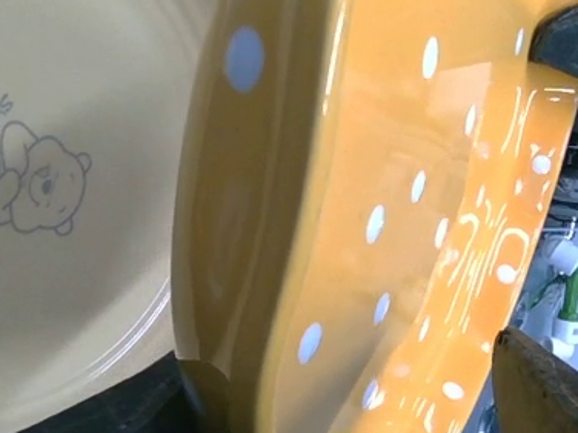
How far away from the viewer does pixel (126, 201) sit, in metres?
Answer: roughly 0.262 metres
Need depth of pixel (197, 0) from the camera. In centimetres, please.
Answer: roughly 25.9 centimetres
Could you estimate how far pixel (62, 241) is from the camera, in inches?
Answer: roughly 9.5 inches
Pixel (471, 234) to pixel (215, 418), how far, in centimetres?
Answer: roughly 13.5 centimetres
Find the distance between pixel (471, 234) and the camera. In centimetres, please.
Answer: roughly 20.9 centimetres
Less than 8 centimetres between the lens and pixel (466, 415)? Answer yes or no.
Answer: no
